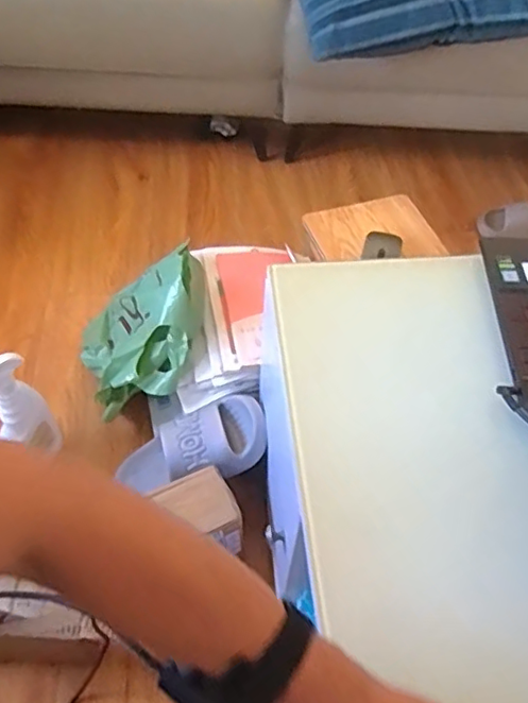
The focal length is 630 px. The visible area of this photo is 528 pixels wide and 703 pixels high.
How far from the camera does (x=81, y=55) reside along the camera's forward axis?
4.313 feet

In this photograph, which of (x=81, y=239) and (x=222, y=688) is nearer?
(x=222, y=688)

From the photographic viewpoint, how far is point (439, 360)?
0.723m

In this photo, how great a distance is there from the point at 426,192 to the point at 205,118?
1.756ft

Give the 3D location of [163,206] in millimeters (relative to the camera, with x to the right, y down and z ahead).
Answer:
(-223, -319, 1384)

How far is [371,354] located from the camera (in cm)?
75.0

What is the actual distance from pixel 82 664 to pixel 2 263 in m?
0.768

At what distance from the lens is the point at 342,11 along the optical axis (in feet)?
3.557

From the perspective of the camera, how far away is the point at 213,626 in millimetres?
362

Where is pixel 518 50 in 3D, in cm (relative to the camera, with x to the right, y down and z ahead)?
(46.2, -54.7, 116.5)

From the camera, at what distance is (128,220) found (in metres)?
1.342

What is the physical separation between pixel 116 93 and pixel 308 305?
2.965ft

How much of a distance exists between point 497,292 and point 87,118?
1.098 meters

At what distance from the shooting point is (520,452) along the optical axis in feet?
2.259

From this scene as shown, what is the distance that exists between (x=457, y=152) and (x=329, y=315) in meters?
0.865

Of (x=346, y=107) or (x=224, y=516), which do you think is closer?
(x=224, y=516)

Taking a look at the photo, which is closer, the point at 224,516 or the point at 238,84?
the point at 224,516

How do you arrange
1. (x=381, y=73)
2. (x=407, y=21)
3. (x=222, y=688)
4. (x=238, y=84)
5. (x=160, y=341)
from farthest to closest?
(x=238, y=84) > (x=381, y=73) > (x=407, y=21) > (x=160, y=341) > (x=222, y=688)

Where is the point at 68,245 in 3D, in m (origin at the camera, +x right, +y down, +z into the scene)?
(-0.399, -0.216, 1.276)

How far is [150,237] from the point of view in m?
1.327

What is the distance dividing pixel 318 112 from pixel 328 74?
10.7 centimetres

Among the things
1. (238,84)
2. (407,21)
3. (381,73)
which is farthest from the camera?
(238,84)

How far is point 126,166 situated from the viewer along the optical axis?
142.9cm
